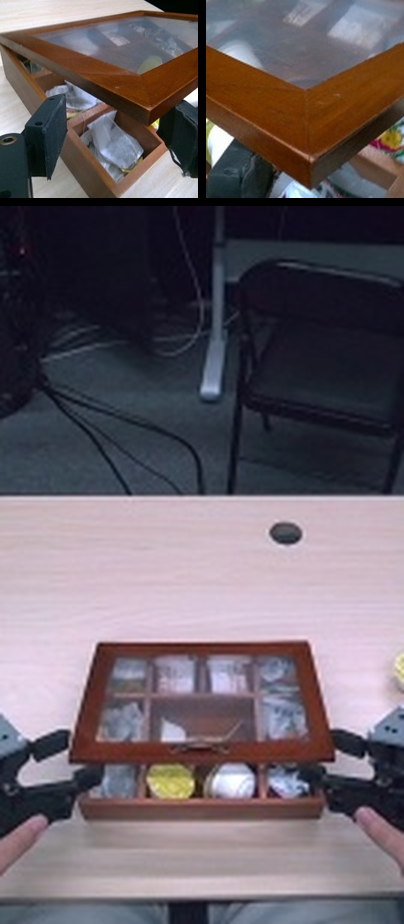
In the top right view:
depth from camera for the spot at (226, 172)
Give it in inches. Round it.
3 inches.

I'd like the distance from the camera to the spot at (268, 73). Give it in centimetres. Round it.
9 centimetres.

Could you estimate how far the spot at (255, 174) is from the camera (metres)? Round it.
0.07 metres.

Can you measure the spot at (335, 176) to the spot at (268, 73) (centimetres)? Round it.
9 centimetres.

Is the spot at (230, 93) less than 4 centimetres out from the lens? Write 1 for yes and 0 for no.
0

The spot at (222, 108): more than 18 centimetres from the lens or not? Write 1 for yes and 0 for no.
0

